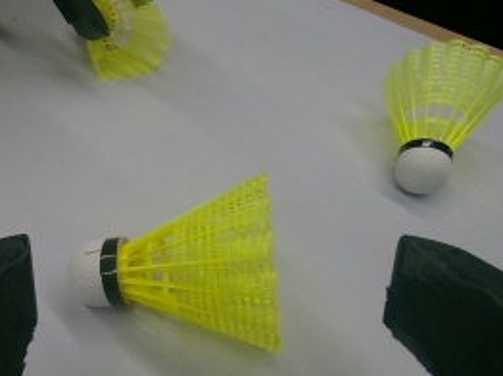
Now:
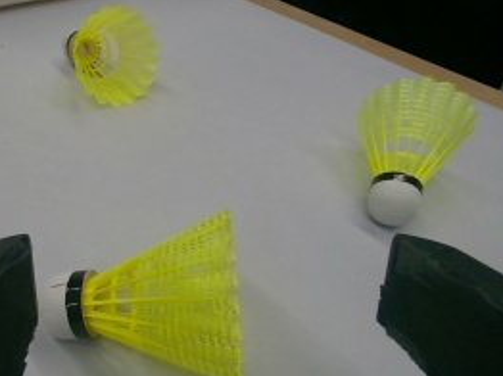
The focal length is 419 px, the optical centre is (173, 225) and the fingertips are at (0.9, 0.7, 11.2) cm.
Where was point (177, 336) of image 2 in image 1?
[215, 300]
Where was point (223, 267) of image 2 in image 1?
[264, 229]
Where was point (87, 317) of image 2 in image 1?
[122, 283]
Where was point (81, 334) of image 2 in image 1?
[115, 301]
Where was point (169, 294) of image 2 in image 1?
[207, 258]
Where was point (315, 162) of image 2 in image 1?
[339, 131]
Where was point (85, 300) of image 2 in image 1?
[120, 266]
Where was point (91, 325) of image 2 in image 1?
[125, 291]
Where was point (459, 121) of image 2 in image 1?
[492, 86]
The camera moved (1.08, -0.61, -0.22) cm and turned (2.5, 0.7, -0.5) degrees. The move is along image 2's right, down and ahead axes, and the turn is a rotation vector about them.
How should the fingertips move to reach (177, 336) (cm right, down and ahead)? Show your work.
Same point in image 1: (215, 300)
Lens distortion: small
Without the rotation = (215, 300) rotated by (-2.5, -0.7, 0.5) degrees = (209, 319)
Parallax in x = 209 − 177 = 32 px
Pixels from centre = 209 − 173 = 36 px
Depth = (focal length × move right − pixels from centre × move ahead) / parallax = (419 × 1.08 − 36 × (-0.22)) / 32 = (452.52 − (-7.92)) / 32 = 460.44 / 32 = 14.4 cm
Right of the camera = (x − centre x) × depth / focal length = (177 − 173) × 14.4 / 419 = 0.1 cm
Down from the camera = (y − centre y) × depth / focal length = (336 − 225) × 14.4 / 419 = 3.8 cm
Offset = (right, down, depth) − fingertips = (0.1, 3.8, 14.4) − (0.9, 0.7, 11.2) = (-0.8, 3.1, 3.2) cm
If I closed now, would that point be between the fingertips? no
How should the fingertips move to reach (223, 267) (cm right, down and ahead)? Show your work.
Same point in image 1: (264, 229)
Lens distortion: small
Without the rotation = (264, 229) rotated by (-2.5, -0.7, 0.5) degrees = (259, 248)
Parallax in x = 259 − 223 = 36 px
Pixels from centre = 259 − 173 = 86 px
Depth = (focal length × move right − pixels from centre × move ahead) / parallax = (419 × 1.08 − 86 × (-0.22)) / 36 = (452.52 − (-18.92)) / 36 = 471.44 / 36 = 13.1 cm
Right of the camera = (x − centre x) × depth / focal length = (223 − 173) × 13.1 / 419 = 1.6 cm
Down from the camera = (y − centre y) × depth / focal length = (267 − 225) × 13.1 / 419 = 1.3 cm
Offset = (right, down, depth) − fingertips = (1.6, 1.3, 13.1) − (0.9, 0.7, 11.2) = (0.7, 0.6, 1.9) cm
If I closed now, would that point be between the fingertips? no
